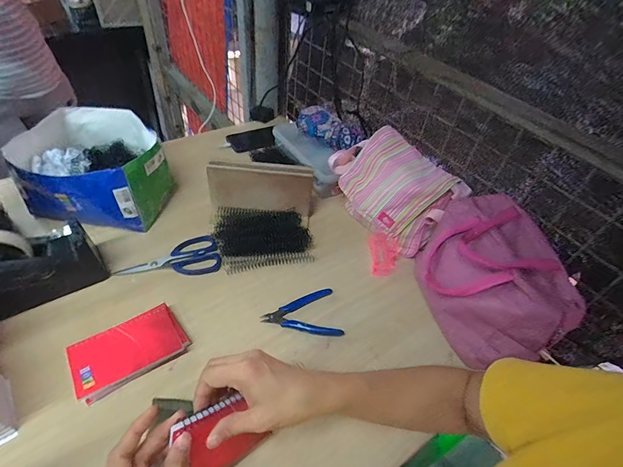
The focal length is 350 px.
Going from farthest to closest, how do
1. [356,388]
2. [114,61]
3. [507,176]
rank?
1. [114,61]
2. [507,176]
3. [356,388]

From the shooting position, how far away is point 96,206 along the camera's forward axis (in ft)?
2.000

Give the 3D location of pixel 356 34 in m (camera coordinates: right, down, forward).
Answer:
(0.097, -0.430, 0.756)

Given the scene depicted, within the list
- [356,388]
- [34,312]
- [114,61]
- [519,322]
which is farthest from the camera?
[114,61]

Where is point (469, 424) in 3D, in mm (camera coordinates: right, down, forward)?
(179, 217, 396)

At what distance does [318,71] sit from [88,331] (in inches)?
30.48

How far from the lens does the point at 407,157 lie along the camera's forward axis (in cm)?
69.2

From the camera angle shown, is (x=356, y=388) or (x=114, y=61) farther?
(x=114, y=61)

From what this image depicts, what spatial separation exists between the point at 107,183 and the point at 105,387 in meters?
0.314

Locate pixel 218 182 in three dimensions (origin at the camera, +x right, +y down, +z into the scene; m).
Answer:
(-0.181, -0.099, 0.676)

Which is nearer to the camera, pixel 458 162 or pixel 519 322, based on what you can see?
pixel 519 322

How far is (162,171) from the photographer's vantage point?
27.30 inches

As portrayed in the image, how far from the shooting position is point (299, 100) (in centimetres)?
104.4

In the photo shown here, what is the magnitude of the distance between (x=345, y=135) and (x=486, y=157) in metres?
0.306

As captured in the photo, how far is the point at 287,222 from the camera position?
0.694 metres

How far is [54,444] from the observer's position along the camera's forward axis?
422 millimetres

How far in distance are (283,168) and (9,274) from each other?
461 mm

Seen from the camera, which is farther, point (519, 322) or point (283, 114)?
point (283, 114)

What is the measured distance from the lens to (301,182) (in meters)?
0.680

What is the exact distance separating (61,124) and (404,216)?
70.7cm

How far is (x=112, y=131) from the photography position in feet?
2.440

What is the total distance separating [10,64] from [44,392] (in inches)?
41.13

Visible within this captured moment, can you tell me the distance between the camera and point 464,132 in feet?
2.135
